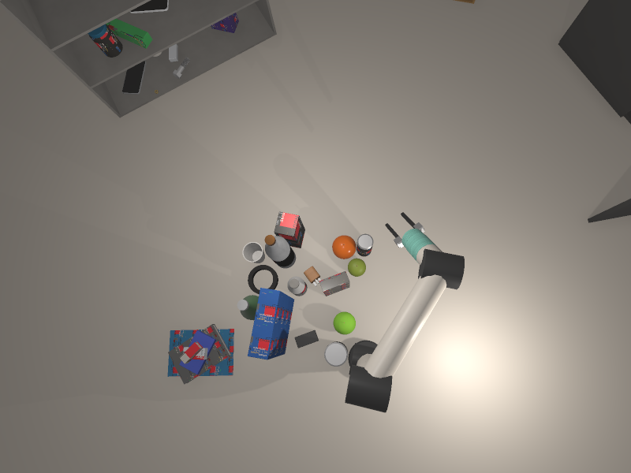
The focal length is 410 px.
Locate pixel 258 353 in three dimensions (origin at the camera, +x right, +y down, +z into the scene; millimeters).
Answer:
(-155, 317, 1108)

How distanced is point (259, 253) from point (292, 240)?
175 millimetres

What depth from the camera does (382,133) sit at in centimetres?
155.8

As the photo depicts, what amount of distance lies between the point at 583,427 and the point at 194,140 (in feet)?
5.484

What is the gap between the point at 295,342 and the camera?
1.408m

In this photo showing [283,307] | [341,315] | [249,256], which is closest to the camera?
[283,307]

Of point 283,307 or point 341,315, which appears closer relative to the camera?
point 283,307

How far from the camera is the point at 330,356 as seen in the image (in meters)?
1.282

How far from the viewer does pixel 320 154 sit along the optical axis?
1.560m

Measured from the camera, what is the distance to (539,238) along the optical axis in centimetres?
142.1

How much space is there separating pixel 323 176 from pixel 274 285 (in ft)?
1.460

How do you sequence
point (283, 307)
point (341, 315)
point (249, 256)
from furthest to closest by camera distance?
point (249, 256), point (341, 315), point (283, 307)

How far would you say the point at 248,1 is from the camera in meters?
1.494

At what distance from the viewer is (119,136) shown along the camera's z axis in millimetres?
1648

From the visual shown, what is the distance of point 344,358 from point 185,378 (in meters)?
0.545

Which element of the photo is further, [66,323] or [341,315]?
[66,323]

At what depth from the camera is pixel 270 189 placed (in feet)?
5.064

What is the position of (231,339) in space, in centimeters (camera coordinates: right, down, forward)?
(-29.1, 35.7, 141.8)

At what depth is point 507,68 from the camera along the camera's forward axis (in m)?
1.577

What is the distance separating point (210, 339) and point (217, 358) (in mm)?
69

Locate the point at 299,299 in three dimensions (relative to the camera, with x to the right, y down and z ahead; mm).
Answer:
(-57, 223, 1440)

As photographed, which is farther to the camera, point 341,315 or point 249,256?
point 249,256

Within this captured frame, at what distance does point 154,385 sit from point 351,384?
80.0 cm
